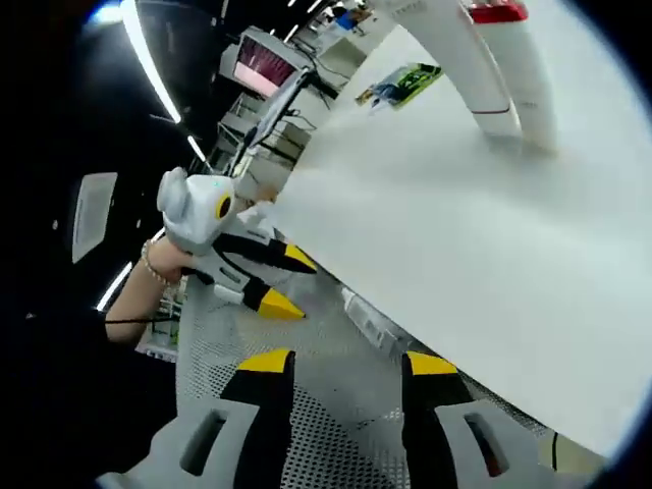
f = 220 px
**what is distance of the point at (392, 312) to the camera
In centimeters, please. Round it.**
About 19cm from the camera.

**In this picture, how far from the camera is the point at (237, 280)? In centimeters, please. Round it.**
Around 20cm.

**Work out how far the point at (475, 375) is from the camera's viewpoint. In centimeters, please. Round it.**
11cm from the camera.

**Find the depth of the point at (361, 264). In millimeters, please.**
Roughly 238mm.

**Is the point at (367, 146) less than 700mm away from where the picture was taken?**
yes

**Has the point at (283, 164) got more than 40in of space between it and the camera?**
yes

